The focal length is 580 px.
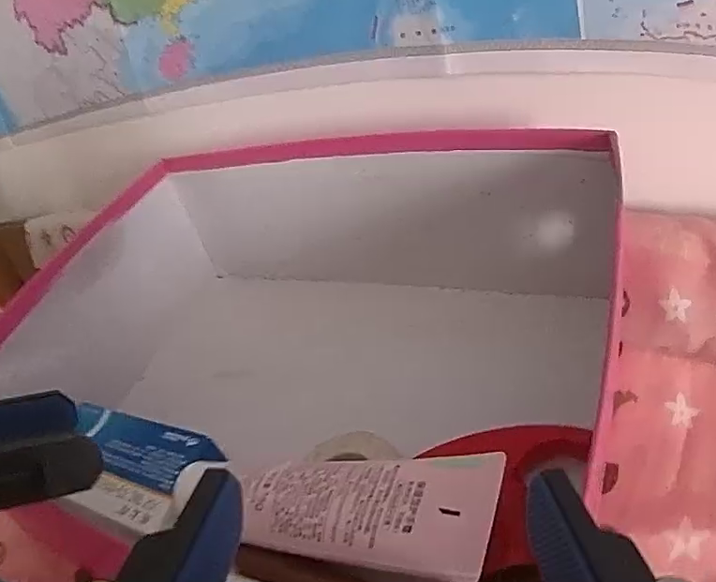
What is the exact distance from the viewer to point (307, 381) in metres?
0.318

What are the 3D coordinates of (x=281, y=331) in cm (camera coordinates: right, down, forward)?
(-4.8, 2.5, 36.0)

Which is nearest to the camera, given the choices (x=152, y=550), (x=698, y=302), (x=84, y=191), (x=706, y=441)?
(x=152, y=550)

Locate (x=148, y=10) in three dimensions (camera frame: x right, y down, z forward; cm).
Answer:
(-14.8, -19.9, 35.3)

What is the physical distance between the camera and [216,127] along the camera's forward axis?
15.57 inches

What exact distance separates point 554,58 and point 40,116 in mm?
453

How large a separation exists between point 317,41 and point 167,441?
24.0 centimetres

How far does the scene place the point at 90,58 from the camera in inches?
15.86

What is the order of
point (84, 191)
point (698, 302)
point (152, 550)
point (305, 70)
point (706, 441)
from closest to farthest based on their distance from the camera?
point (152, 550), point (706, 441), point (698, 302), point (305, 70), point (84, 191)

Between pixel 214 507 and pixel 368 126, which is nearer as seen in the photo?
pixel 214 507

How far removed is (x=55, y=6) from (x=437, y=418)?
0.427 metres

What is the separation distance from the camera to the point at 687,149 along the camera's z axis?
0.266 metres

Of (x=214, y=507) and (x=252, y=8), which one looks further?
(x=252, y=8)

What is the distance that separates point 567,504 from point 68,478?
13.4 cm

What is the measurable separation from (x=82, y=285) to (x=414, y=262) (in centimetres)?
20.0

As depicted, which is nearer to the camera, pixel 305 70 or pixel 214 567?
pixel 214 567

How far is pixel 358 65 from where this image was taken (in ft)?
1.054

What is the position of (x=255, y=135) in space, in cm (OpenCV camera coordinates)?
(-7.1, -10.8, 38.6)

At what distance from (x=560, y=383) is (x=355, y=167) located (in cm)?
16.0

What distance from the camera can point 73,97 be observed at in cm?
43.8

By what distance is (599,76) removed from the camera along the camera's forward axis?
10.47 inches

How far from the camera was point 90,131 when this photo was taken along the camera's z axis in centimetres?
45.5

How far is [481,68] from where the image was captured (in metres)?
0.293
